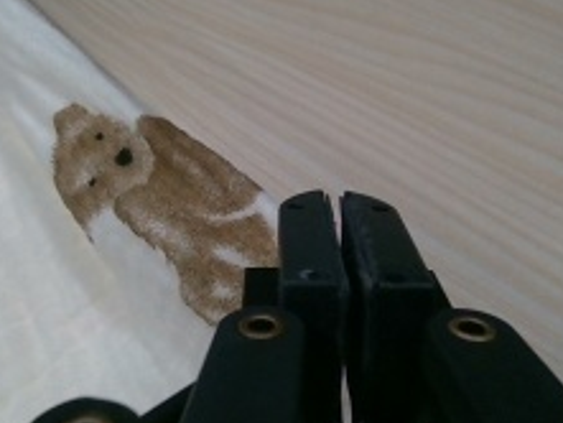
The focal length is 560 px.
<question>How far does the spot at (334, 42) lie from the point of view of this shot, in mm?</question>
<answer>231</answer>
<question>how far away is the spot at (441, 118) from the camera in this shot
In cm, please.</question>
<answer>20.2</answer>
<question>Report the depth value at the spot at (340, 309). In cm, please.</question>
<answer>7.6</answer>
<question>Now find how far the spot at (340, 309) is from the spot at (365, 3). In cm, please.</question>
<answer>20.3</answer>
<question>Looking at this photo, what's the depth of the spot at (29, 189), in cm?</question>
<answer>18.9</answer>
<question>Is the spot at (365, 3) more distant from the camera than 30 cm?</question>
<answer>No.</answer>
